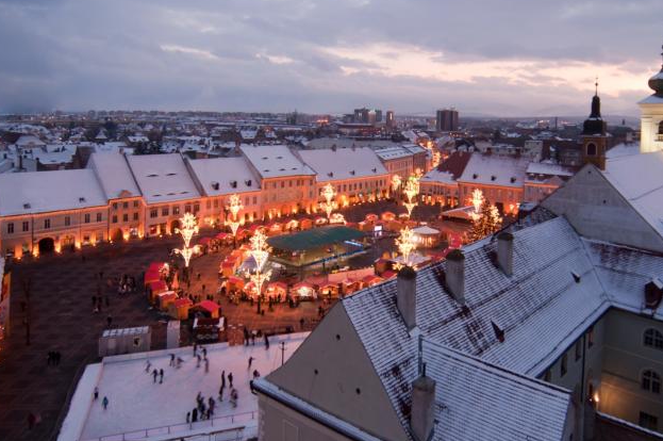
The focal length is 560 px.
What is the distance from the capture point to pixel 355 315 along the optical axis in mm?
16924

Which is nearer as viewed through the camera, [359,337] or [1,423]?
[359,337]

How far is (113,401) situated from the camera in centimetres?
3090

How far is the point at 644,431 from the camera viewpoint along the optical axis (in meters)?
15.2

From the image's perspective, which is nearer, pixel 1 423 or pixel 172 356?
pixel 1 423

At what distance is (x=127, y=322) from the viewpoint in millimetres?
42169

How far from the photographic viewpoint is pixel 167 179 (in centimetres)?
7471

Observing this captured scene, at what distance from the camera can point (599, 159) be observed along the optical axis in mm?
31330

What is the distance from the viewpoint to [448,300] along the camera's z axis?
19952 millimetres

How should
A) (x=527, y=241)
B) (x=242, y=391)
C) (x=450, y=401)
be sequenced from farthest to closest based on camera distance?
(x=242, y=391) → (x=527, y=241) → (x=450, y=401)

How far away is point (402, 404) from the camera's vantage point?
1564cm

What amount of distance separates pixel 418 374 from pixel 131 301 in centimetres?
3551

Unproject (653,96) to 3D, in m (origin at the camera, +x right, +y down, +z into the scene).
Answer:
(28.20, -10.84, 47.73)

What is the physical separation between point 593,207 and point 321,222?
48.6 metres

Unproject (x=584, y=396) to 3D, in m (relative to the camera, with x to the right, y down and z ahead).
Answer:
(12.02, 8.36, 25.78)

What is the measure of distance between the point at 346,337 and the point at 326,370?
146 centimetres

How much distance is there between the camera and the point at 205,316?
1679 inches

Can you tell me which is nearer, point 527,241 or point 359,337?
point 359,337

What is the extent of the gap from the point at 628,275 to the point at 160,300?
33.7 meters

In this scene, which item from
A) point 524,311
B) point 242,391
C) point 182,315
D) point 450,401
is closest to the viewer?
point 450,401

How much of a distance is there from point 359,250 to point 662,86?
105 feet

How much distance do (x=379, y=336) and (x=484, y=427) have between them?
4012 mm

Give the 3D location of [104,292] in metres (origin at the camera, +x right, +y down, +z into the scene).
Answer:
(-19.32, 6.17, 48.92)
